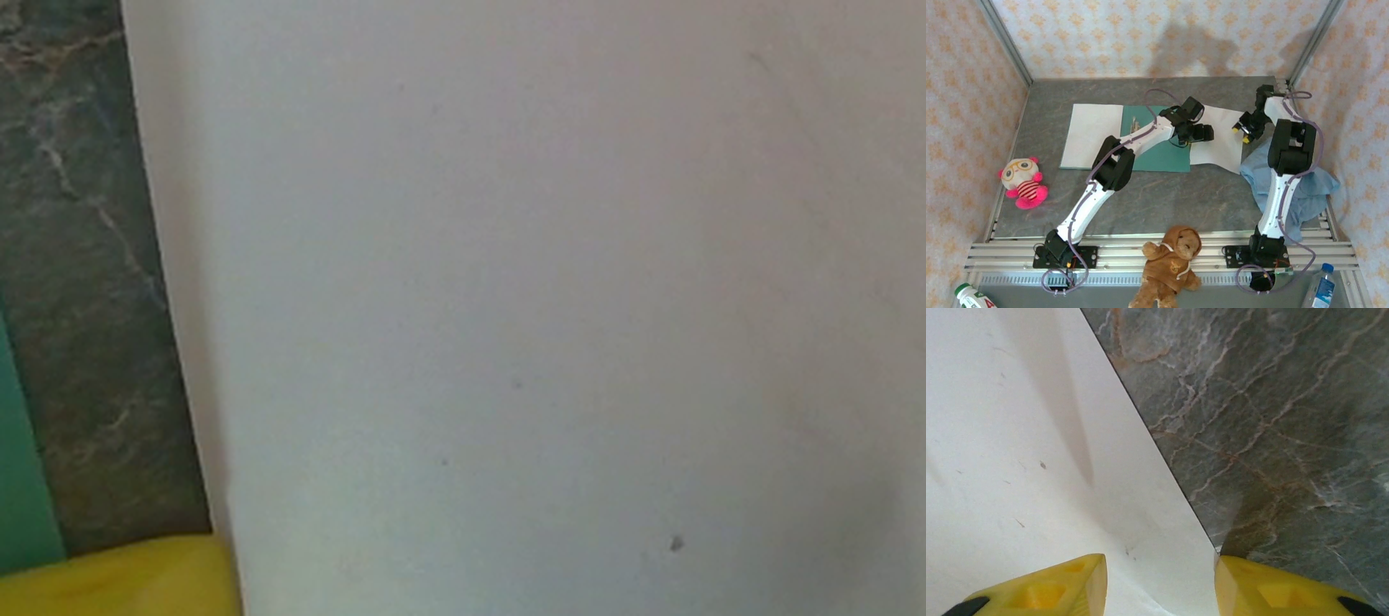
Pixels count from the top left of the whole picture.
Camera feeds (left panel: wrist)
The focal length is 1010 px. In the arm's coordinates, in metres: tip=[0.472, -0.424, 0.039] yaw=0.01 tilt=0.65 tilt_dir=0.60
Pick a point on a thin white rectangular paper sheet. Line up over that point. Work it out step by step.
Thin white rectangular paper sheet: pixel (697, 75)
Spot straight below the gripper: (532, 487)
Offset right in the image ≈ 0.020 m
Offset up in the image ≈ 0.045 m
Image right, in the arm's axes = (cos(yaw), sin(yaw)) = (cos(0.01), sin(0.01)) = (1.000, 0.010)
Image up, in the arm's axes = (-sin(yaw), cos(yaw)) = (-0.010, 1.000)
Move = offset right × image right + offset up × image up = 0.020 × (1.000, 0.010) + 0.045 × (-0.010, 1.000) = (0.020, 0.045) m
Target = tip + move = (0.472, -0.424) + (0.020, 0.045) = (0.492, -0.379) m
Distance to move = √(0.020² + 0.045²) = 0.049 m
Lined up before moving (within 0.02 m)? 0.049 ≥ 0.02, so no
